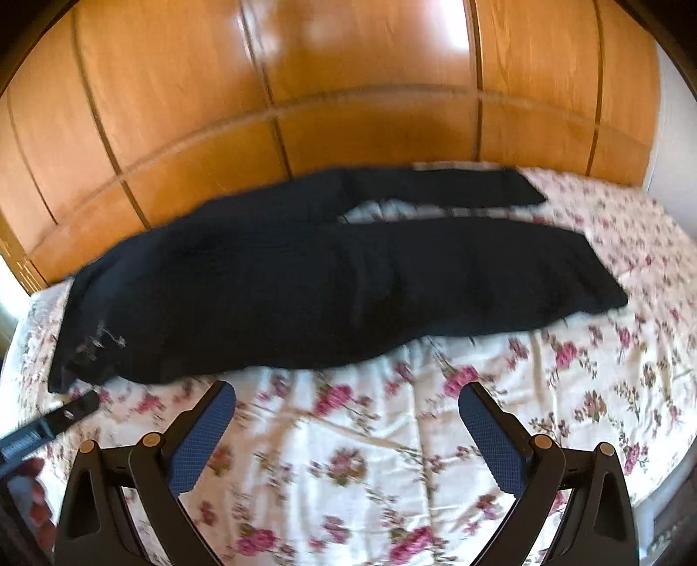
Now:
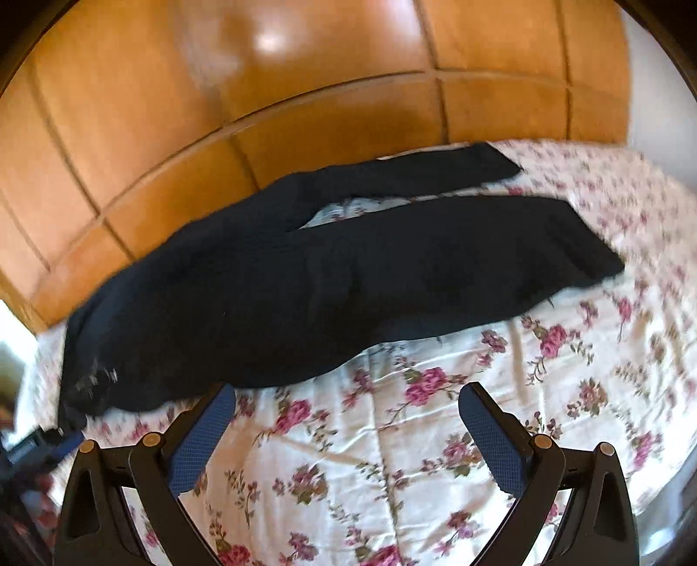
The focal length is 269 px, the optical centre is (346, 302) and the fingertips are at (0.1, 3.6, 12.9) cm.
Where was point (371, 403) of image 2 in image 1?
[411, 393]
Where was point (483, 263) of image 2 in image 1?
[511, 280]
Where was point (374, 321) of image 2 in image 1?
[415, 318]
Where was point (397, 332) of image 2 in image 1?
[437, 330]
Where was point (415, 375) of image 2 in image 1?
[452, 371]
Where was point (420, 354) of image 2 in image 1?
[456, 352]
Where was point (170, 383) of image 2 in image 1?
[187, 359]
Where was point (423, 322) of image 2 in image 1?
[456, 325]
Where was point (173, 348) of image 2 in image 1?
[192, 324]
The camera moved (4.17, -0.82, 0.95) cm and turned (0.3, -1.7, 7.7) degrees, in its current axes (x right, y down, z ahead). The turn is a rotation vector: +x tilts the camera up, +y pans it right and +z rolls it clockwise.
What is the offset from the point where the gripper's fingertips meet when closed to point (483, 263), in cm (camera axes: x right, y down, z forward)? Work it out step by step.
Match in image 1: (511, 280)
Lens distortion: too large to triangulate
Depth ≈ 19.8 cm
Right of the camera ≈ 11.2 cm
Down from the camera ≈ -3.2 cm
From the fingertips = (right, down, depth) - fingertips = (11.2, -3.2, 19.8) - (0.1, 3.6, 12.9) = (11.1, -6.8, 6.9) cm
Would the fingertips close on that exact spot? no
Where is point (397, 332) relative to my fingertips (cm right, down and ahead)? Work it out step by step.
Match in image 1: (437, 330)
Lens distortion: too large to triangulate
Depth ≈ 18.0 cm
Right of the camera = (x - centre x) × depth / focal length = (397 - 346) × 18.0 / 269 = 3.4 cm
Down from the camera = (y - centre y) × depth / focal length = (332 - 302) × 18.0 / 269 = 2.0 cm
From the fingertips = (right, down, depth) - fingertips = (3.4, 2.0, 18.0) - (0.1, 3.6, 12.9) = (3.3, -1.6, 5.1) cm
Would the fingertips close on that exact spot? no
